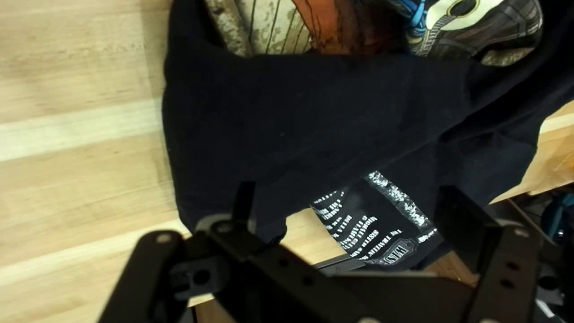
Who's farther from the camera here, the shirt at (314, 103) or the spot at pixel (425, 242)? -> Of the shirt at (314, 103) and the spot at pixel (425, 242), the more remote from the camera is the spot at pixel (425, 242).
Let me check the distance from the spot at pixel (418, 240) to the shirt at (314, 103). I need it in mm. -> From the spot at pixel (418, 240) to the shirt at (314, 103) it is 214 mm.
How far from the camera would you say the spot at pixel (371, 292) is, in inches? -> The spot at pixel (371, 292) appears at a camera distance of 3.4 in.
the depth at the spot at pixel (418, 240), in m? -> The distance from the camera to the spot at pixel (418, 240) is 0.325 m.
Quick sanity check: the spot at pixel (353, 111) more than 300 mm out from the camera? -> No
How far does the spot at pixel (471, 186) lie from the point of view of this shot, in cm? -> The estimated depth of the spot at pixel (471, 186) from the camera is 31.1 cm.
